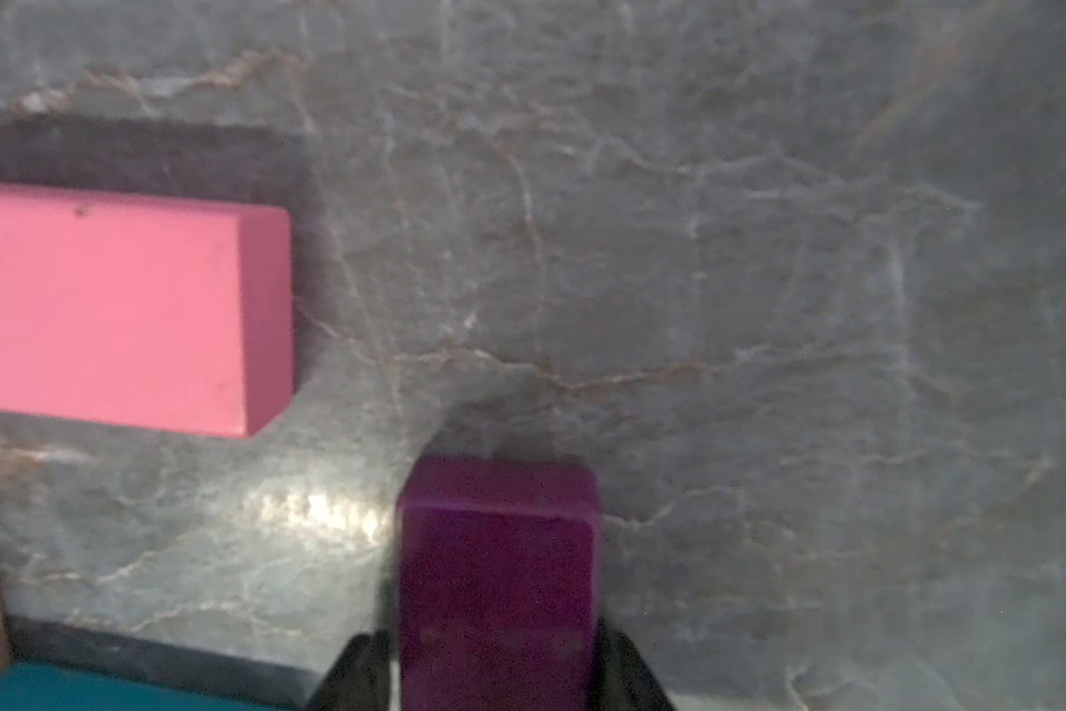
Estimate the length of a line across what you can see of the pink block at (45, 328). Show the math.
Physical span ≈ 2.9 cm
Opposite edges: (38, 414), (57, 190)
Apparent span = √((57 - 38)² + (414 - 190)²) = 225 px
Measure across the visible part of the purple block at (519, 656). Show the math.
Physical span ≈ 2.8 cm
Opposite edges: (400, 649), (591, 661)
Apparent span = √((591 - 400)² + (661 - 649)²) = 191 px
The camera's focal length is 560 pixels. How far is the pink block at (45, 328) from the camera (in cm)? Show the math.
Distance = focal length · physical span / apparent span = 560 · 2.9 / 225 = 7.2 cm
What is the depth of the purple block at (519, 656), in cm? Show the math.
Distance = focal length · physical span / apparent span = 560 · 2.8 / 191 = 8.2 cm
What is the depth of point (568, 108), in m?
0.07
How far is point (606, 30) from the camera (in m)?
0.07
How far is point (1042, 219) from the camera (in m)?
0.07
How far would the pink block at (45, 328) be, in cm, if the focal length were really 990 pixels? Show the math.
Distance = focal length · physical span / apparent span = 990 · 2.9 / 225 = 12.8 cm
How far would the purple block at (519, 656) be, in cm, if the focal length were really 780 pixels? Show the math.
Distance = focal length · physical span / apparent span = 780 · 2.8 / 191 = 11.4 cm
